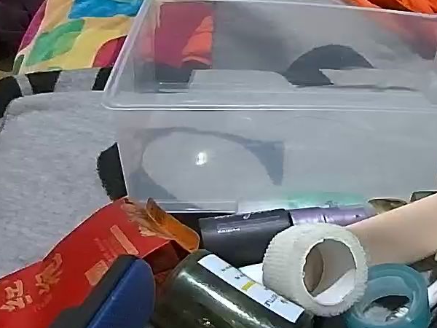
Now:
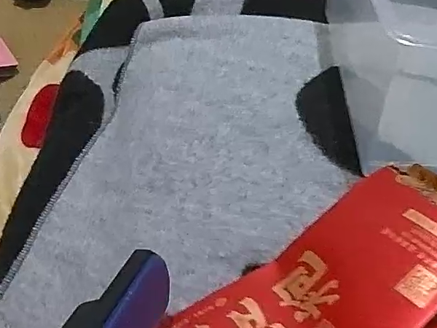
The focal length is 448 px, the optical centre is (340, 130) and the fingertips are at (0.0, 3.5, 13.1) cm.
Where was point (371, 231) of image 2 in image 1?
[89, 239]
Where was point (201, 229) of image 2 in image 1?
[13, 242]
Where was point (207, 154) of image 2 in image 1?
[30, 194]
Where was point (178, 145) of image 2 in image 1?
[13, 187]
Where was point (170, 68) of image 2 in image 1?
[24, 134]
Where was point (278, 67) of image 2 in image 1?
[100, 131]
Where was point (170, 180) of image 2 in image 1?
[1, 210]
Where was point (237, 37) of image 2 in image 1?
[77, 109]
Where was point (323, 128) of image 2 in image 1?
[111, 176]
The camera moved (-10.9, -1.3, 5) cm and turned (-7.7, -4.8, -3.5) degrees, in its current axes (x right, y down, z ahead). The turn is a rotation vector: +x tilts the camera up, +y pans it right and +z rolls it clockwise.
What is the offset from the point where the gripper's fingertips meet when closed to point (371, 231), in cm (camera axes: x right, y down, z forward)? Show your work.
Same point in image 1: (89, 239)
Lens distortion: too large to triangulate
Depth by eye ≈ 13.7 cm
Right of the camera = (x − centre x) × depth / focal length = (371 − 340) × 13.7 / 448 = 0.9 cm
Down from the camera = (y − centre y) × depth / focal length = (231 − 130) × 13.7 / 448 = 3.1 cm
Offset = (right, down, depth) − fingertips = (0.9, 3.1, 13.7) − (0.0, 3.5, 13.1) = (0.9, -0.4, 0.6) cm
Would closing now pinch that exact spot? maybe
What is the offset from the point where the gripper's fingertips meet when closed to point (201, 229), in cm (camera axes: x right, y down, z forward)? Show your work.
Same point in image 1: (13, 242)
Lens distortion: too large to triangulate
Depth by eye ≈ 15.6 cm
Right of the camera ≈ -5.1 cm
Down from the camera ≈ 3.6 cm
Offset = (right, down, depth) − fingertips = (-5.1, 3.6, 15.6) − (0.0, 3.5, 13.1) = (-5.1, 0.1, 2.5) cm
Would closing now pinch that exact spot? no
